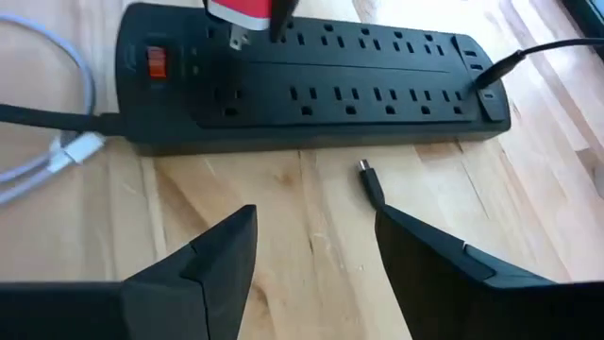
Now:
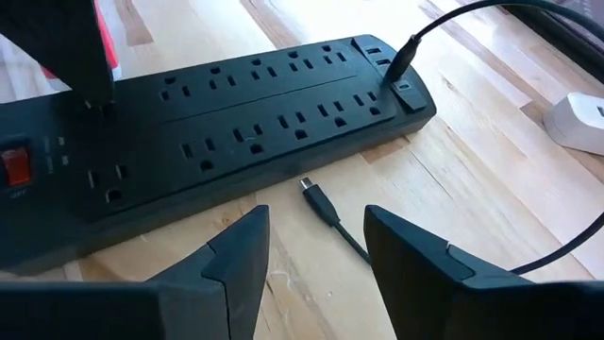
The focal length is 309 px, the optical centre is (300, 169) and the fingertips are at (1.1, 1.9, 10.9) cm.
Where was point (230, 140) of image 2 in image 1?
[331, 95]
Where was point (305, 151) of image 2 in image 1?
[390, 126]
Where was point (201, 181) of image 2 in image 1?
[299, 123]
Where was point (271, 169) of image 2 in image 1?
[355, 133]
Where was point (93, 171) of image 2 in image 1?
[217, 86]
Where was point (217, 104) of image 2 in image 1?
[324, 59]
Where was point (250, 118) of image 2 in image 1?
[350, 81]
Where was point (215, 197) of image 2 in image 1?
[300, 144]
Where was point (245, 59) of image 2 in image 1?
[356, 26]
